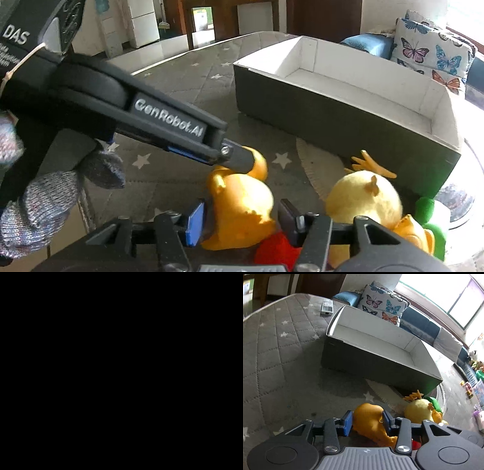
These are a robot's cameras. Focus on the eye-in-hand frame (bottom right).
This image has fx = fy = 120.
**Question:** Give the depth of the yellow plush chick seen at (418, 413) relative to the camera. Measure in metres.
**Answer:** 0.191 m or so.

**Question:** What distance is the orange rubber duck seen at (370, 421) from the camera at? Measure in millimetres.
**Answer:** It's about 137 mm away.

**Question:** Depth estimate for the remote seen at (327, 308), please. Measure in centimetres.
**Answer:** 41.1 cm or so.

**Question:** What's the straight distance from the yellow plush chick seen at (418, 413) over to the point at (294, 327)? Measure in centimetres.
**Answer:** Approximately 36.3 cm.

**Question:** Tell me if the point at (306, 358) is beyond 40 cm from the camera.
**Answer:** no

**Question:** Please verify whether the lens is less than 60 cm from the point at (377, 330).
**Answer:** yes

